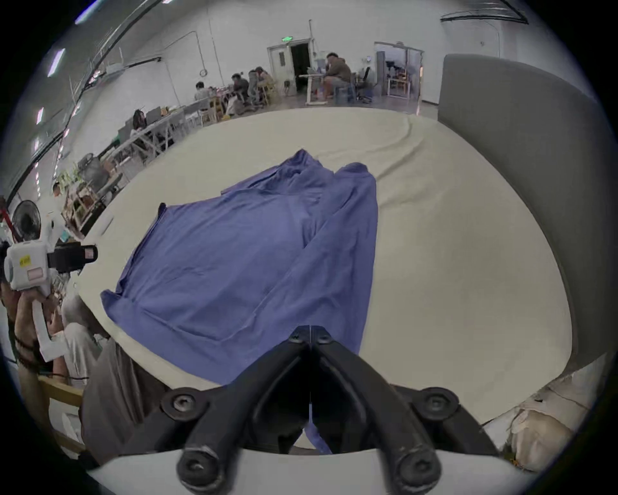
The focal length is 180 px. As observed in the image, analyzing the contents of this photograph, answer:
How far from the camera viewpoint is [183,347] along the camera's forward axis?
19.7 cm

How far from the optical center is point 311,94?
3234mm

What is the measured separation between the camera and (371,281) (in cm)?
23.8

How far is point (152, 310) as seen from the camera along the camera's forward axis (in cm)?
22.7

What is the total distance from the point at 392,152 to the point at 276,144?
38.9 cm

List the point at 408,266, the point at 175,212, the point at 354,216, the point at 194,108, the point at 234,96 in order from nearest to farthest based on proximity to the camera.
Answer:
the point at 408,266, the point at 354,216, the point at 175,212, the point at 194,108, the point at 234,96

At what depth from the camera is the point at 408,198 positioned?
336 millimetres

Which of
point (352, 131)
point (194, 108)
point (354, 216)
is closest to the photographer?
point (354, 216)

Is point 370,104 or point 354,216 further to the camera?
point 370,104

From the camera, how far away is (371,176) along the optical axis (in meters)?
0.381

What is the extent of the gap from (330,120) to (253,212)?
686mm

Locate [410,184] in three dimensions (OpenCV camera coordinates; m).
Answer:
(0.236, -0.145, 0.366)

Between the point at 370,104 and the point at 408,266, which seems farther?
the point at 370,104

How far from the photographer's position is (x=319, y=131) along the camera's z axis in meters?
0.624

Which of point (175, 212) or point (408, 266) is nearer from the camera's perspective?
point (408, 266)

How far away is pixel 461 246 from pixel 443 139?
65.9 centimetres

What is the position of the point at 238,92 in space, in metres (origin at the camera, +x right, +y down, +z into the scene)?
(-1.690, -3.708, 3.138)

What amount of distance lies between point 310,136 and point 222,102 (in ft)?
16.205

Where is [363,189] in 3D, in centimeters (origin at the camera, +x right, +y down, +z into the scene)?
(11.2, -11.8, 34.9)

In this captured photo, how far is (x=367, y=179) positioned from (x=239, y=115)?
4942 mm

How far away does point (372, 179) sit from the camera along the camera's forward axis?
1.230 feet

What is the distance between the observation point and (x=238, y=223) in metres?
0.333

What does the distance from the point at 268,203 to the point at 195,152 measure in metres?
0.700
